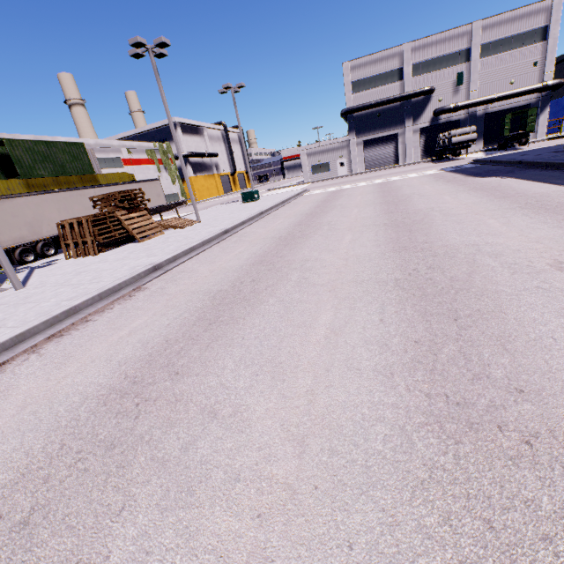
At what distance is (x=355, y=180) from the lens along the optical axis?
107ft

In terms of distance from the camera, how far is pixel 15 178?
2073cm

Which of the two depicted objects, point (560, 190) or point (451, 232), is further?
point (560, 190)

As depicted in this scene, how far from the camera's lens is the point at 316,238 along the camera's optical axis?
9.45 m

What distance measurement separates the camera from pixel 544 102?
36125 millimetres

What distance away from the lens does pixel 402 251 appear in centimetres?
662

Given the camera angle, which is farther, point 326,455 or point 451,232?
point 451,232

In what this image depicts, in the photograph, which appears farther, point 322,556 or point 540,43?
point 540,43

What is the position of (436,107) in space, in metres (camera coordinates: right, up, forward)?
(21.66, 24.38, 39.50)

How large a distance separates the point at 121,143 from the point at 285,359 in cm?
5023

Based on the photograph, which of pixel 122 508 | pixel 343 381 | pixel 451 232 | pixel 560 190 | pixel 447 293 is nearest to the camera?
pixel 122 508

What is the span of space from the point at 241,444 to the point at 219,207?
92.7ft

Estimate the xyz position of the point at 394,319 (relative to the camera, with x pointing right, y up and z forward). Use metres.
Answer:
(1.59, -0.53, 4.00)

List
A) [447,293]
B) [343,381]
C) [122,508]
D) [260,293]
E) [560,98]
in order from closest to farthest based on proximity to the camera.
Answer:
[122,508] → [343,381] → [447,293] → [260,293] → [560,98]

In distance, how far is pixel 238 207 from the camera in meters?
24.1

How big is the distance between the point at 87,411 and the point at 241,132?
2783cm

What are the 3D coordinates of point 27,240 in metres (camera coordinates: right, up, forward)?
(-15.28, 2.52, 16.95)

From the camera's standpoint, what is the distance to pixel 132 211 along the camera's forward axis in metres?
15.3

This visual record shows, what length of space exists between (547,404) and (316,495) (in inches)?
81.3

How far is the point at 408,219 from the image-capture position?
9469mm

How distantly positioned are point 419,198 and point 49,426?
14.3 meters

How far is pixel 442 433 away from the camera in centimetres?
230

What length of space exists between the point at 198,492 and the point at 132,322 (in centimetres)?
428
